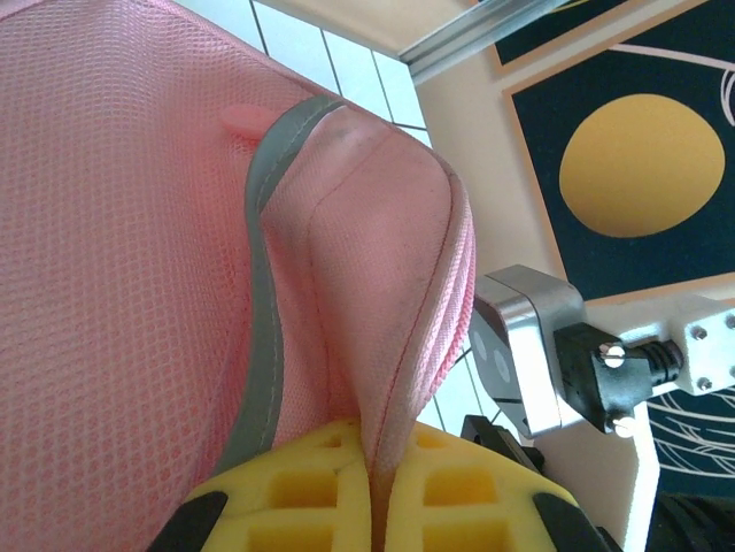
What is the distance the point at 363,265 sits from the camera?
0.106 meters

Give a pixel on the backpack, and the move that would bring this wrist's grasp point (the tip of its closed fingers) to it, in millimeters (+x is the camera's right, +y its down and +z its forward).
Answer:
[126, 253], offset (-77, -42, 50)

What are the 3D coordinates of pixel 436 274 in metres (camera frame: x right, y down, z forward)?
(0.015, -0.001, 0.092)

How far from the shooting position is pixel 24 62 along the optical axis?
0.149 metres

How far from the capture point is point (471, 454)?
75 mm

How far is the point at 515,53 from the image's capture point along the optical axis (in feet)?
2.060

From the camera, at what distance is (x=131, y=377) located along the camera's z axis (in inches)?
5.14

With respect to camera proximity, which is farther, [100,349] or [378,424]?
[100,349]

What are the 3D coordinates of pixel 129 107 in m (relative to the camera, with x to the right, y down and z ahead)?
(-0.085, -0.062, 0.163)

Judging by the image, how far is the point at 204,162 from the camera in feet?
0.547

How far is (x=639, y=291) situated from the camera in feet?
1.970

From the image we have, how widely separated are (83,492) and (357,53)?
20.86 inches

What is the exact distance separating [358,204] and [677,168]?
593 millimetres

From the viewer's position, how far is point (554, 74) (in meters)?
0.608

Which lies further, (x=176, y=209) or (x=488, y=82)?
(x=488, y=82)

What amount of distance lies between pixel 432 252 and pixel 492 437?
10.1 cm

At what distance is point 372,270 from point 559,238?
1.987ft

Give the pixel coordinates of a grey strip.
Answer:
[267,288]

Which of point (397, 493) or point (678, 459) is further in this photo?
point (678, 459)
